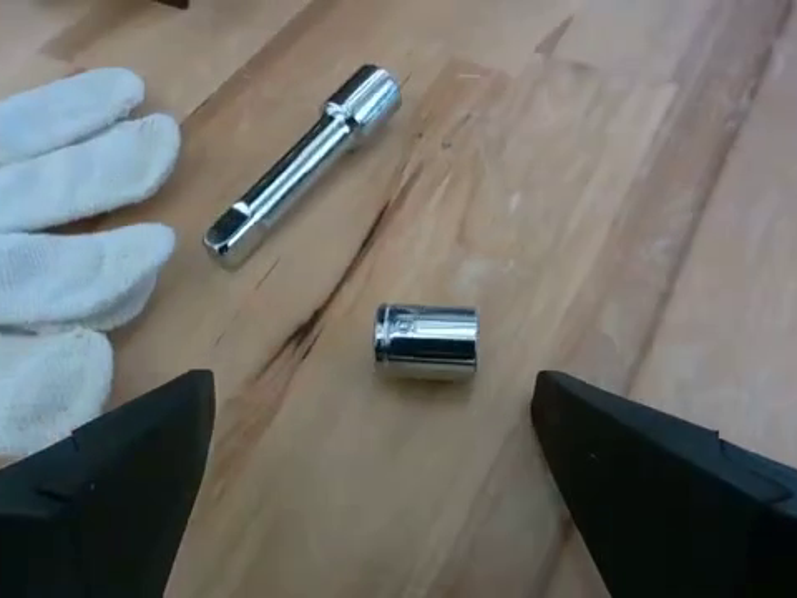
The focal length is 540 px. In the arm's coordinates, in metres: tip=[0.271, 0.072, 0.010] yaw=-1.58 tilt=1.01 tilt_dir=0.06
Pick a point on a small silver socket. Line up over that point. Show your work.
Small silver socket: at (429, 343)
Going straight down, the gripper lands at: (376, 414)
Gap right in the image ≈ 0.012 m
Gap up in the image ≈ 0.009 m
Image right, in the arm's axes = (cos(yaw), sin(yaw)) = (cos(-1.58), sin(-1.58)) = (-0.009, -1.000)
Image up, in the arm's axes = (-sin(yaw), cos(yaw)) = (1.000, -0.009)
Move = gap right · image right + gap up · image up = 0.012 · (-0.009, -1.000) + 0.009 · (1.000, -0.009) = (0.009, -0.012) m
Target = tip + move = (0.271, 0.072) + (0.009, -0.012) = (0.280, 0.060) m
Length of the move = √(0.009² + (-0.012)²) = 0.015 m
Lined up before moving (within 0.02 m)? 0.015 < 0.02, so yes
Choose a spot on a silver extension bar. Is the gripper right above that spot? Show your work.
Silver extension bar: at (294, 163)
Going straight down, the gripper lands at: (376, 414)
Gap right in the image ≈ -0.018 m
Gap up in the image ≈ 0.067 m
Image right, in the arm's axes = (cos(yaw), sin(yaw)) = (cos(-1.58), sin(-1.58)) = (-0.009, -1.000)
Image up, in the arm's axes = (-sin(yaw), cos(yaw)) = (1.000, -0.009)
Move = gap right · image right + gap up · image up = -0.018 · (-0.009, -1.000) + 0.067 · (1.000, -0.009) = (0.067, 0.017) m
Target = tip + move = (0.271, 0.072) + (0.067, 0.017) = (0.338, 0.089) m
Length of the move = √(0.067² + 0.017²) = 0.069 m
Lined up (within 0.02 m)? 0.069 ≥ 0.02, so no
